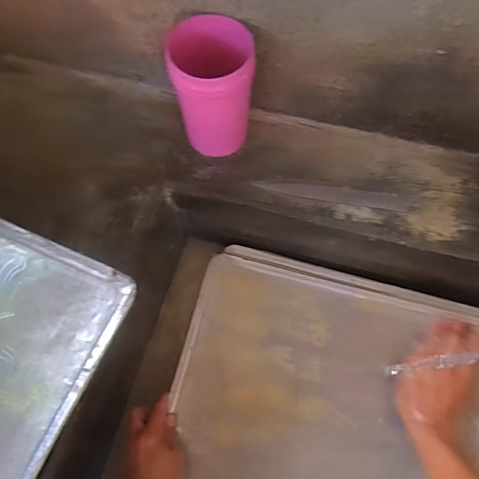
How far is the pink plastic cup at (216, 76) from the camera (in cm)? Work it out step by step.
Edge pixels: (211, 14), (211, 157)
True size ~ 16.1 cm
Size in pixels = 157 - 14 = 143 px
Focal length ~ 400 px
Depth = focal length * true size / size in pixels = 400 * 16.1 / 143 = 45.0 cm
